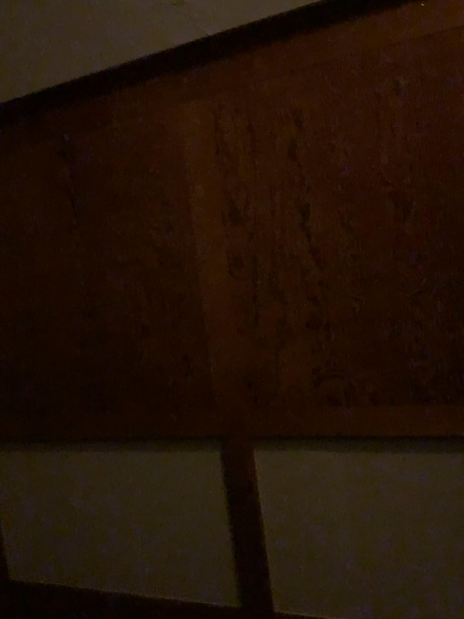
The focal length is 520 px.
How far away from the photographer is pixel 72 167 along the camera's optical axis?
6.61 feet

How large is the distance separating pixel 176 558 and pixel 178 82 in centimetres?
180

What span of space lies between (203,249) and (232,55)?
0.65 m

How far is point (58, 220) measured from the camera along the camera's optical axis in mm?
2064

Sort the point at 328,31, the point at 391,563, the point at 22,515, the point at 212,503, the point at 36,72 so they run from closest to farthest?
the point at 328,31 < the point at 391,563 < the point at 212,503 < the point at 36,72 < the point at 22,515

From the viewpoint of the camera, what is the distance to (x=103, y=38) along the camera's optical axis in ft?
6.40

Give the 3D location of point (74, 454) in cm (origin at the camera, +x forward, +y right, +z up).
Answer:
(219, -66, -64)

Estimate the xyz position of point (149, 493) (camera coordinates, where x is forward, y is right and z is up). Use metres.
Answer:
(2.05, -0.32, -0.75)

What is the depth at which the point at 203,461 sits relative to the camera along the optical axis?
1950mm

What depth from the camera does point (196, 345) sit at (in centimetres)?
189

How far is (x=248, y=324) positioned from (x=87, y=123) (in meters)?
0.98

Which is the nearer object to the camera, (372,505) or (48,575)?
(372,505)

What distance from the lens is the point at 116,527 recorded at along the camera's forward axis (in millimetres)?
2137

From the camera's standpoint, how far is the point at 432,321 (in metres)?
1.60

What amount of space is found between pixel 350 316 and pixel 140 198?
871mm

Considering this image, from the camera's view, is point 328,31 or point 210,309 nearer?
point 328,31

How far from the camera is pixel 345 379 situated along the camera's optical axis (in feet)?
5.60

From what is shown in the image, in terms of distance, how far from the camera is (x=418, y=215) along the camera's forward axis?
62.3 inches

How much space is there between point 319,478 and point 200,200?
3.45ft

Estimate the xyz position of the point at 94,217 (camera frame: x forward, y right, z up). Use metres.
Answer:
(1.99, -0.53, 0.33)

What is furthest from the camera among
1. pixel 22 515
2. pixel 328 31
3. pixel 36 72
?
pixel 22 515

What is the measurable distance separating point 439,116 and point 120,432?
1.57 metres

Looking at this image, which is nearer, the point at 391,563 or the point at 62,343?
the point at 391,563
